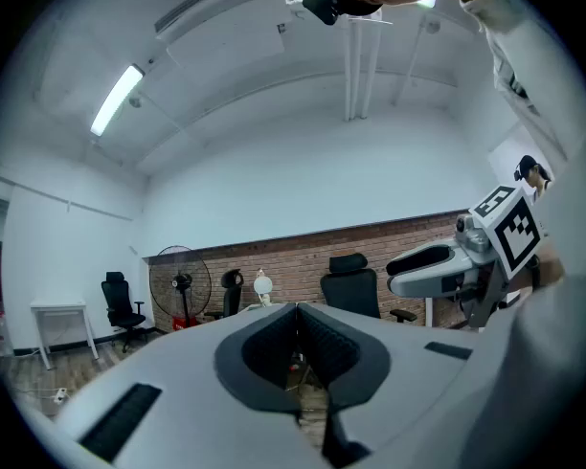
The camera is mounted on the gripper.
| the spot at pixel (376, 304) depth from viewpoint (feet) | 3.5 |
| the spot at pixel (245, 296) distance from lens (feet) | 5.0 |
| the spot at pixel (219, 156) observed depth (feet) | 5.6 |
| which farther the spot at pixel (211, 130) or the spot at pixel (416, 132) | spot at pixel (211, 130) |
